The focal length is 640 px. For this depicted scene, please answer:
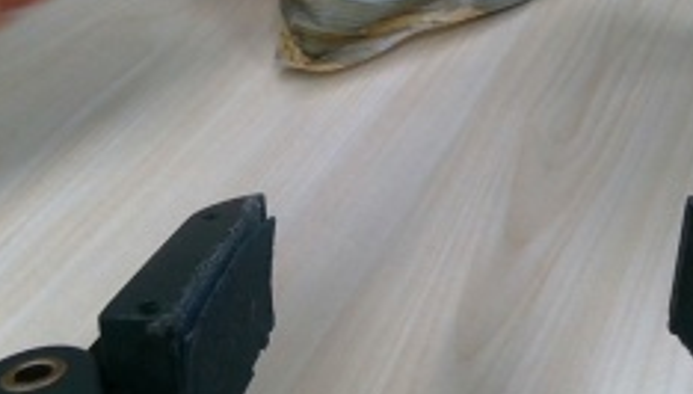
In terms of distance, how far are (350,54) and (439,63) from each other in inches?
1.41

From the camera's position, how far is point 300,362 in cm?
18.0

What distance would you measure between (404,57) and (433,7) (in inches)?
0.96

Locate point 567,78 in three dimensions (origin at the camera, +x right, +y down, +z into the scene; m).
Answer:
(0.089, -0.048, 0.249)

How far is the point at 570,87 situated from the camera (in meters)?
0.25

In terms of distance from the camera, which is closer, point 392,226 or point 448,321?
point 448,321

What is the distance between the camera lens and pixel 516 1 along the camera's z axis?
274 millimetres

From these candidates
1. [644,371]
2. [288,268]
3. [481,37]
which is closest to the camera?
[644,371]

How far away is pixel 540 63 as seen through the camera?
254 millimetres

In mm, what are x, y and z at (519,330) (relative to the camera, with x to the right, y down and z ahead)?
(51, 39, 184)

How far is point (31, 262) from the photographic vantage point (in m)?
0.20

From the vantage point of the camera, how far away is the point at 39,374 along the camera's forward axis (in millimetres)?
71

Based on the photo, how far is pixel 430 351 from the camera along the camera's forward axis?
18.1 centimetres

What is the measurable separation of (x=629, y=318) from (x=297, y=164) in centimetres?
11.9

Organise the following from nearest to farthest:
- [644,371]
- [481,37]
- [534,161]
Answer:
[644,371] < [534,161] < [481,37]

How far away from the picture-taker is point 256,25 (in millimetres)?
271

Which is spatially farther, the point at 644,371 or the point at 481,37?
the point at 481,37

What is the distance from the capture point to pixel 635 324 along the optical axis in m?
0.18

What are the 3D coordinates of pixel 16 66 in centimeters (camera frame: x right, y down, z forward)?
(-12.4, -4.9, 25.6)

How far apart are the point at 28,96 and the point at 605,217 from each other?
0.21 metres

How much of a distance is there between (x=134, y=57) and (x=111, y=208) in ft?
0.24

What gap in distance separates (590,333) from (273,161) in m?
0.12

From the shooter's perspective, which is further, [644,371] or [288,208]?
[288,208]
